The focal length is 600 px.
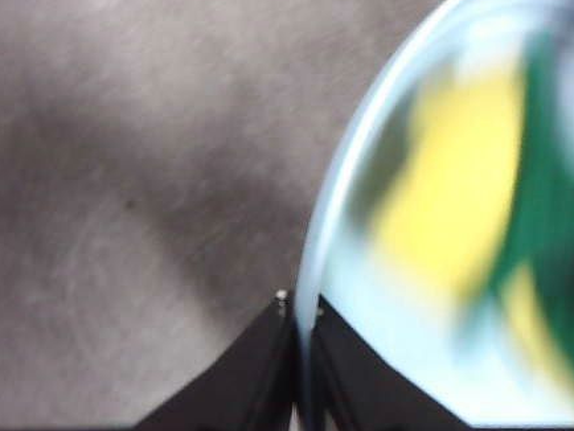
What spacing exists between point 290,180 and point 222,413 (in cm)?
22.1

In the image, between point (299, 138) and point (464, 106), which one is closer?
point (464, 106)

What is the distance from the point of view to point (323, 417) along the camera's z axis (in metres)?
0.103

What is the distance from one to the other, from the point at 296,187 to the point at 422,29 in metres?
0.162

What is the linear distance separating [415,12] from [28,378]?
0.280 m

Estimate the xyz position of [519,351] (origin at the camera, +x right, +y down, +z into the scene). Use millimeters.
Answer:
(69, 40, 179)

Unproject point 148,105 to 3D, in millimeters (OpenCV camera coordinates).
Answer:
(-67, -54, 293)

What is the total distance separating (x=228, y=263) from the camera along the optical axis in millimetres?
282

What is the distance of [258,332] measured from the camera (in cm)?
10.9

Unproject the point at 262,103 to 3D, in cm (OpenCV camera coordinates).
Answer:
(-1.3, -5.8, 30.8)

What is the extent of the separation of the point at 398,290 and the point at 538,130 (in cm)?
6.8

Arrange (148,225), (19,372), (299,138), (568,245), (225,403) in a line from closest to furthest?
(225,403), (568,245), (19,372), (148,225), (299,138)

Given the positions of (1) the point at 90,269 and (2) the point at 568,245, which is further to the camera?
(1) the point at 90,269

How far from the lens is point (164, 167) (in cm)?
28.6

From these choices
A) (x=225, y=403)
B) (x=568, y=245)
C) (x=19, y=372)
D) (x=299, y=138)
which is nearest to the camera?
(x=225, y=403)

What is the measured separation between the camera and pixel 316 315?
11.7cm

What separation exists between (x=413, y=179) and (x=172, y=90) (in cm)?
17.4

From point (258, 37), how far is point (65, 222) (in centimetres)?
13.9

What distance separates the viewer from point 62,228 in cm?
26.8

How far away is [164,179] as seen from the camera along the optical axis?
28.4 centimetres

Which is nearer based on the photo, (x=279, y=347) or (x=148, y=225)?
(x=279, y=347)

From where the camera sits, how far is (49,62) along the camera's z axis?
11.37 inches

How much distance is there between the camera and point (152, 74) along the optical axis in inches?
11.73
